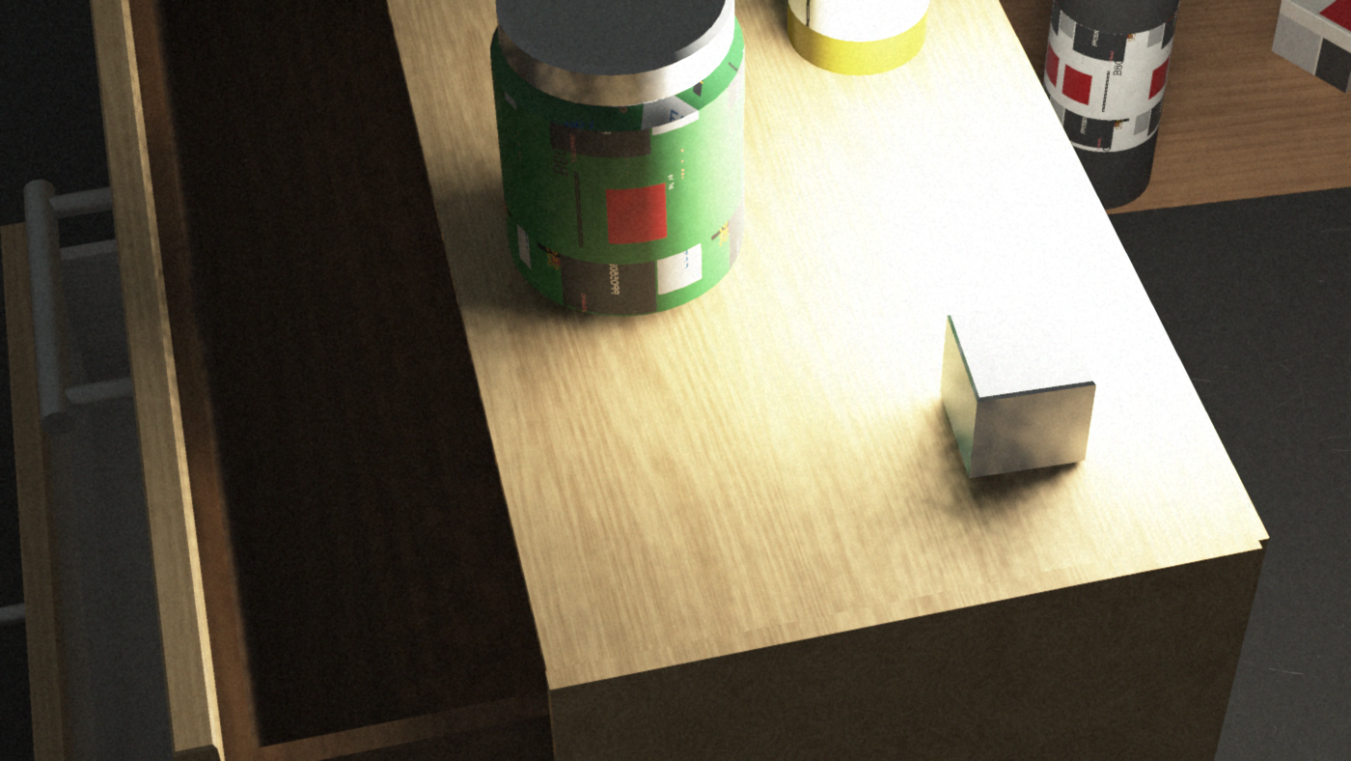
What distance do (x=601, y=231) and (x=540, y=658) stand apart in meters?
0.156

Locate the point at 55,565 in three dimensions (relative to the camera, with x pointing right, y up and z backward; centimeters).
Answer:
(-24.9, -7.4, -99.3)

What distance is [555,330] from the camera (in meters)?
0.751

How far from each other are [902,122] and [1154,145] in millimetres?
474

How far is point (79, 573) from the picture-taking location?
3.295 feet

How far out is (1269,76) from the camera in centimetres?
132.9

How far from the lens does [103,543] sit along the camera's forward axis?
111.7cm

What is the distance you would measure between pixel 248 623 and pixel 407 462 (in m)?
0.097

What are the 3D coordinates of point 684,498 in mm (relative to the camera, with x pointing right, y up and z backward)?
(3, -34, -706)

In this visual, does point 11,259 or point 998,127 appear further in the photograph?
point 11,259

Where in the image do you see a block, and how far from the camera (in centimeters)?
(1016, 387), 68.6 centimeters

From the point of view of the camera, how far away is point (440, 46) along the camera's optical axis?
0.843 m

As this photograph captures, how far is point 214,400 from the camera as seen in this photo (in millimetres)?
832

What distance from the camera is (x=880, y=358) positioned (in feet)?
2.430

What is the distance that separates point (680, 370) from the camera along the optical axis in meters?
0.739

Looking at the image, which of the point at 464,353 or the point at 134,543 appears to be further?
the point at 134,543

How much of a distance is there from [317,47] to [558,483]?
14.11 inches

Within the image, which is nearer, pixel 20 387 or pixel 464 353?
pixel 464 353
